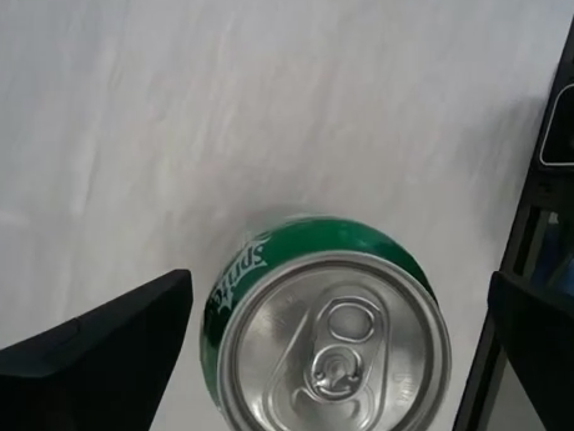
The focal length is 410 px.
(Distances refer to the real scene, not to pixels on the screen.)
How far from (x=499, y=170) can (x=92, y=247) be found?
0.225 meters

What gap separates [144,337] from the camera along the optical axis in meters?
0.081

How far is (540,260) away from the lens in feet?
0.729

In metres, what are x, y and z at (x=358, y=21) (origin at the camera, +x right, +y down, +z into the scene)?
(0.038, -0.102, 0.213)

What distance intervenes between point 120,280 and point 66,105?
0.091m

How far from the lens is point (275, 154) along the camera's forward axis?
21.3 cm

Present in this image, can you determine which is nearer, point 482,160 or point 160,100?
point 160,100

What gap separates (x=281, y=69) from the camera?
210 mm

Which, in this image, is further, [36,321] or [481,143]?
[481,143]

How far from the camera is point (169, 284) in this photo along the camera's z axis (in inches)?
3.69

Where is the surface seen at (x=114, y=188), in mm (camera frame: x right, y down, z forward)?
(-87, -14, 204)

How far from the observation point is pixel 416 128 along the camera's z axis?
0.724 feet

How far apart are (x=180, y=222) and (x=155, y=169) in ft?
0.098

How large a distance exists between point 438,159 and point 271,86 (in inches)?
3.92

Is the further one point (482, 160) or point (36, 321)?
point (482, 160)

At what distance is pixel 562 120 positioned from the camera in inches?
8.15

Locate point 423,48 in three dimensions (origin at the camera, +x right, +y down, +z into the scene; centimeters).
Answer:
(7.4, -9.0, 21.8)

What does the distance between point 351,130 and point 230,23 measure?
8.3 cm

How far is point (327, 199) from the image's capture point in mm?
217

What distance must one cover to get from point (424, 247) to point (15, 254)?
0.704ft

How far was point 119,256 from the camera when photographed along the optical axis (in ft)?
0.678
